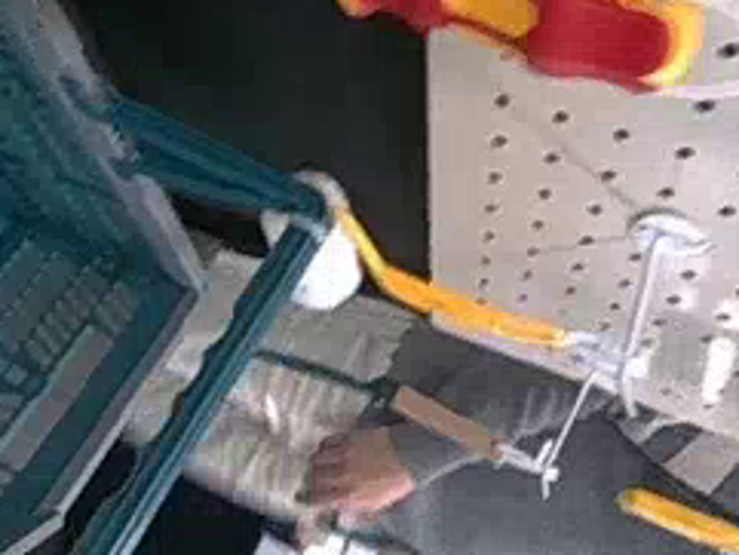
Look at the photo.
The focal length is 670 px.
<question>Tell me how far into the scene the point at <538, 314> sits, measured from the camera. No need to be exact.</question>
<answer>It's about 47 cm away.</answer>
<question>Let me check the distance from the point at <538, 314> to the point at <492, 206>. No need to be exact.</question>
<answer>Around 11 cm.</answer>
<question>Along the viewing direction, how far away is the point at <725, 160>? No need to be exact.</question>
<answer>Depth: 29 cm.</answer>
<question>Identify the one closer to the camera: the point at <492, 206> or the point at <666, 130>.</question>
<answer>The point at <666, 130>, it seems.</answer>
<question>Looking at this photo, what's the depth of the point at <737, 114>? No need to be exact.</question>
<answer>Close to 26 cm.</answer>
